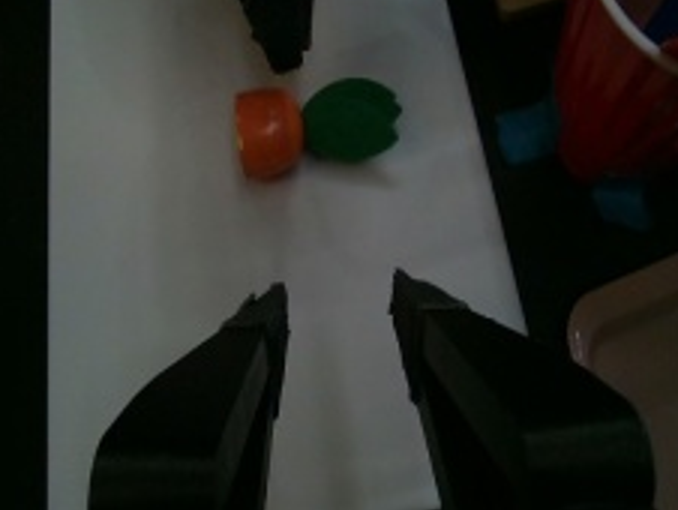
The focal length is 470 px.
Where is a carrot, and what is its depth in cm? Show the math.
Pixel: (271, 130)
Edge pixels: (238, 135), (301, 135)
Size in pixels = 301 - 238 = 63 px
Physical size ≈ 3.5 cm
Distance = focal length * physical size / size in pixels = 470 * 3.5 / 63 = 26.1 cm
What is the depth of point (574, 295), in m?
0.246
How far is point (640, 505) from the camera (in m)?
0.071
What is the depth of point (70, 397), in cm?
28.7
